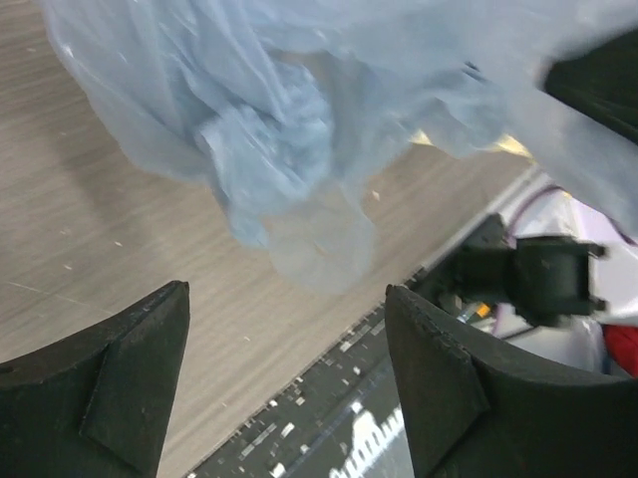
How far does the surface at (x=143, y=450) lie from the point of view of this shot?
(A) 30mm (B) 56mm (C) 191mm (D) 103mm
D
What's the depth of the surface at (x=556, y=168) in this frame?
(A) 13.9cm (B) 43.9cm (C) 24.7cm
A
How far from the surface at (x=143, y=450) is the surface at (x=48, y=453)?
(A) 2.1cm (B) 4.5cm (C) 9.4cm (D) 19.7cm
B
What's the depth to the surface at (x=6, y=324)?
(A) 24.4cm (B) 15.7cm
A
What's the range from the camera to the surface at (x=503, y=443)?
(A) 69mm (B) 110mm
A
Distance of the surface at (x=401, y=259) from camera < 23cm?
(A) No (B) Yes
A
